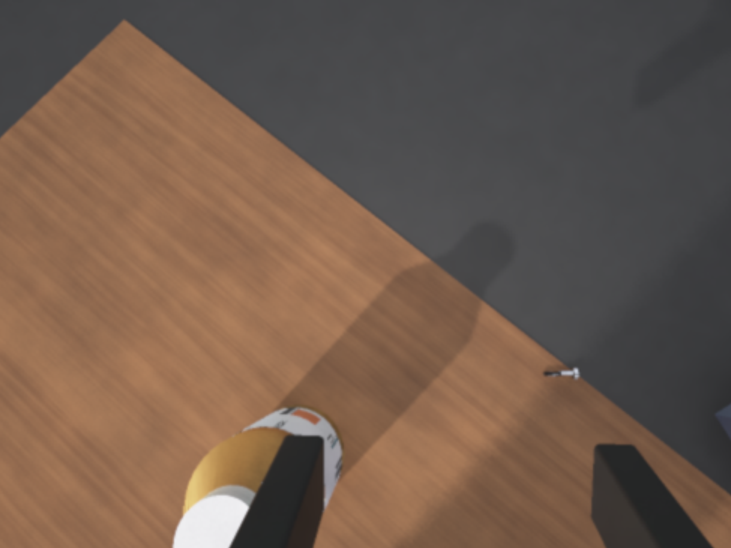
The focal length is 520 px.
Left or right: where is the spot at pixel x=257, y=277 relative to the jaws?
left

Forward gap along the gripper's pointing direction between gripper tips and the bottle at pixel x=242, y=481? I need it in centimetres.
around 6.9 centimetres

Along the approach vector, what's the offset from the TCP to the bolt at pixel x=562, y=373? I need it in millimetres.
around 198 millimetres

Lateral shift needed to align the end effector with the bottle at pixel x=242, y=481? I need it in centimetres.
7.7 centimetres to the left

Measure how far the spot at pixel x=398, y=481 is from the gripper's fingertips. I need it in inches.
around 8.4 inches

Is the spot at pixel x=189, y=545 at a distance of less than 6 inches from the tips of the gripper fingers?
yep

